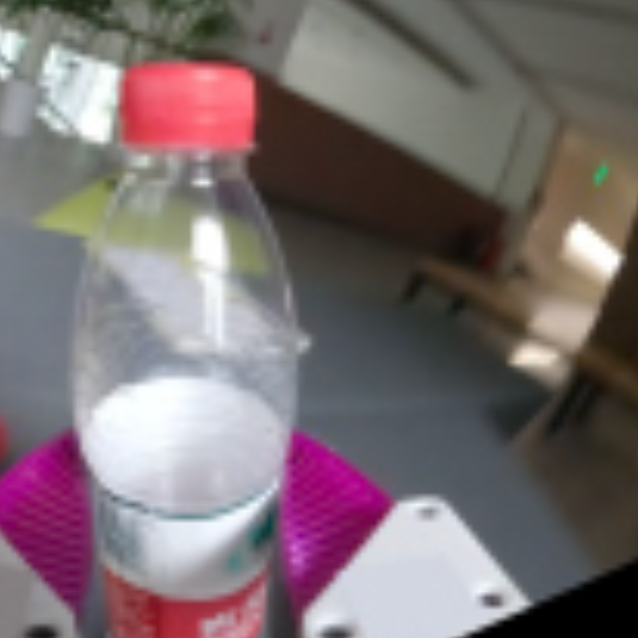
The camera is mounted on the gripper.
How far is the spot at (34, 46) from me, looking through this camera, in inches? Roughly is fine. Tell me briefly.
The camera sees the spot at (34, 46) at a depth of 167 in.

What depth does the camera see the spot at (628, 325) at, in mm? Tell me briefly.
The spot at (628, 325) lies at roughly 5219 mm from the camera.

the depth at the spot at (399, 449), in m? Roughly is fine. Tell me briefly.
From the lens, the spot at (399, 449) is about 0.65 m away.

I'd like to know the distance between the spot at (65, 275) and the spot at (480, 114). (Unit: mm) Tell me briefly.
The spot at (65, 275) and the spot at (480, 114) are 9242 mm apart.

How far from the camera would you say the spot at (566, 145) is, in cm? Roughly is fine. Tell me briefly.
Seen from the camera, the spot at (566, 145) lies at a depth of 835 cm.

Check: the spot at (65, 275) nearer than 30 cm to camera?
no

